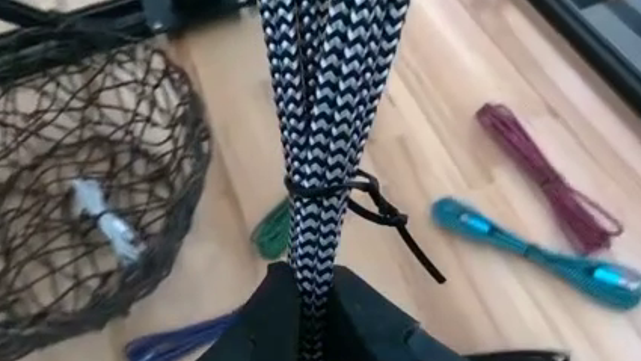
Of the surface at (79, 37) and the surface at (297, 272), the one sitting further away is the surface at (79, 37).
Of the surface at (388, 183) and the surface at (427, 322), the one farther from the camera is the surface at (388, 183).
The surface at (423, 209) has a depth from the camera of 456 mm.
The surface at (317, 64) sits 82 mm from the camera.
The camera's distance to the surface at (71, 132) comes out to 513 mm.
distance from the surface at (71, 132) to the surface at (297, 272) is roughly 503 mm
